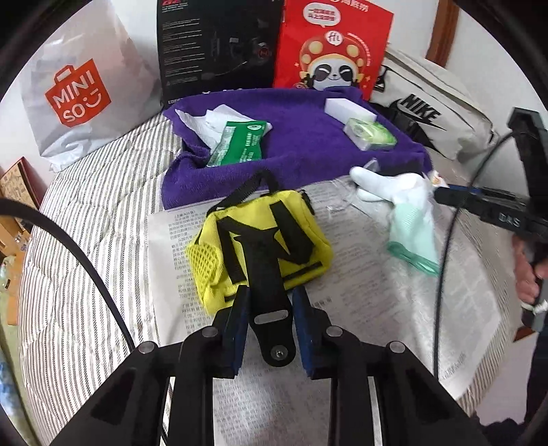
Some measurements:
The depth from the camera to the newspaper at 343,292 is 0.152 m.
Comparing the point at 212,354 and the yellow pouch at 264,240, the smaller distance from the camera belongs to the point at 212,354.
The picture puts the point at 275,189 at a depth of 0.168 m.
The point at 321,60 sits 0.280 m from the camera.
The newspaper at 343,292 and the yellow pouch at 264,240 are 0.075 m apart.
